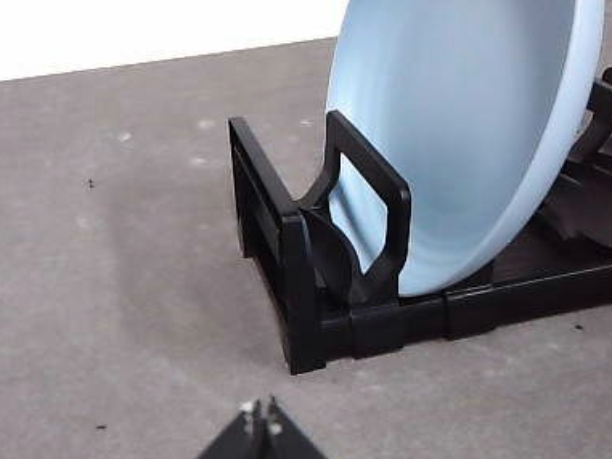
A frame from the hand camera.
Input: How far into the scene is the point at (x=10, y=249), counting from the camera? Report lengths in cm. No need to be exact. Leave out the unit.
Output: 42
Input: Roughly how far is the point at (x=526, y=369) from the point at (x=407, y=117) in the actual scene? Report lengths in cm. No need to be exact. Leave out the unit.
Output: 14
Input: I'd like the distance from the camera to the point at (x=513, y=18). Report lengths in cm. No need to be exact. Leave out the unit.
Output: 32
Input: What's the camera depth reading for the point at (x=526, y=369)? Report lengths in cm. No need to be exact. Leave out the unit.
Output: 31
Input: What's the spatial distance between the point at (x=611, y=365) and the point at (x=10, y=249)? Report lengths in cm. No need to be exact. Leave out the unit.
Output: 32
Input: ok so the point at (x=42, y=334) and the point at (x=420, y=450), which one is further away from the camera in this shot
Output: point at (x=42, y=334)
